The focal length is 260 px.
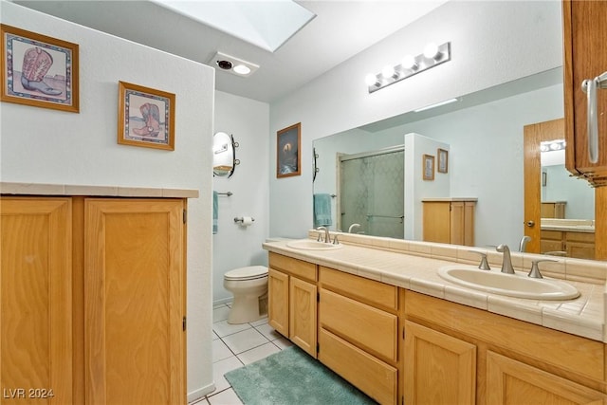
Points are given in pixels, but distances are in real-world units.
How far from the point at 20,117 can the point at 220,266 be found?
2.20m

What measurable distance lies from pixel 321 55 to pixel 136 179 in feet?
5.89

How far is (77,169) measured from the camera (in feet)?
3.83

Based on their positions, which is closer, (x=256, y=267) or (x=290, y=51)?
(x=290, y=51)

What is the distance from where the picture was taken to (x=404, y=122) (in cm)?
193

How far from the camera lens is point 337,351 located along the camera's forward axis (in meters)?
1.60

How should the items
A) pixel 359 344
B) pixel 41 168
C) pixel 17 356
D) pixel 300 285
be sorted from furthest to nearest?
pixel 300 285
pixel 359 344
pixel 41 168
pixel 17 356

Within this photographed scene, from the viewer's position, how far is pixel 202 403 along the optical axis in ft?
4.85

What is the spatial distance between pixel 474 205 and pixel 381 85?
1121 mm

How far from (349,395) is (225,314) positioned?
160 cm

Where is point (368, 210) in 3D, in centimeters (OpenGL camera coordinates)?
(57, -7, -225)

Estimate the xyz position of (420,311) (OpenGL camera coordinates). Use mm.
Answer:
(547, -509, -1196)

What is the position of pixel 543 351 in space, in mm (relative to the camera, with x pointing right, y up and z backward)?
(804, -498, -857)

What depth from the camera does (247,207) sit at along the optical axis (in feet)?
10.4

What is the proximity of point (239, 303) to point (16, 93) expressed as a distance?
6.91 feet

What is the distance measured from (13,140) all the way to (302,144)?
7.13 feet

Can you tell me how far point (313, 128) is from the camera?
269 cm

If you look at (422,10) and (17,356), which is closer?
(17,356)

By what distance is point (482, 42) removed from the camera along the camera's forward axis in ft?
4.96

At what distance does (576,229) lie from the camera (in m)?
1.26

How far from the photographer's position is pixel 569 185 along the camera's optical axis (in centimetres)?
130

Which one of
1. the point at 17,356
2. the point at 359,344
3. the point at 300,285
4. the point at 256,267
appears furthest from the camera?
the point at 256,267
